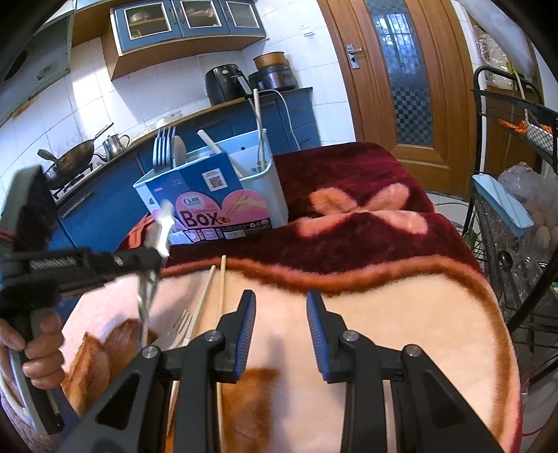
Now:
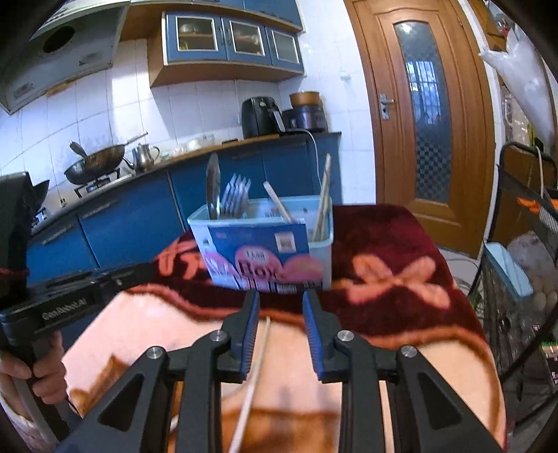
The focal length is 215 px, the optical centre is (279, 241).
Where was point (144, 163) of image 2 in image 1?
[115, 152]
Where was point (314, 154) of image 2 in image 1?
[284, 111]
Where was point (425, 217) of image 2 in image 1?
[410, 162]
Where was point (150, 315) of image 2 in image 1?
[116, 287]
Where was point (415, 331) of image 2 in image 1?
[383, 264]
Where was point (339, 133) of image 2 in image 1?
[310, 88]
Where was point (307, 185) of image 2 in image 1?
[282, 143]
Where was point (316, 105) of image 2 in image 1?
[282, 64]
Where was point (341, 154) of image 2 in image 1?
[315, 108]
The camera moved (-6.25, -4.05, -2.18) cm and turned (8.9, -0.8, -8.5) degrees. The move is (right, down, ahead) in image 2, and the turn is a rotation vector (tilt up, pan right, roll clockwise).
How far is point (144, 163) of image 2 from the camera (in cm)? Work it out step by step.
Match in image 1: (115, 152)
Lens distortion: too large to triangulate
Depth by eye ≈ 91.5 cm
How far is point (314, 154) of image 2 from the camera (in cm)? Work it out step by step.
Match in image 1: (284, 111)
Lens distortion: too large to triangulate
Depth by eye ≈ 127.0 cm
